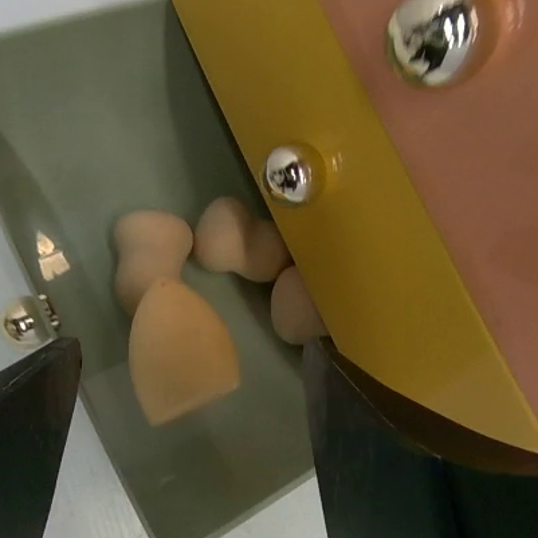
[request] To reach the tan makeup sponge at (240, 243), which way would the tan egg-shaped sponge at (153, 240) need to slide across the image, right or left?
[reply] right
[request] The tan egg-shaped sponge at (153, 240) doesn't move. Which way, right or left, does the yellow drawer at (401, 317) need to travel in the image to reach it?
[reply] left
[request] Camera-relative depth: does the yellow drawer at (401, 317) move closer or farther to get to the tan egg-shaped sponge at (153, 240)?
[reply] farther
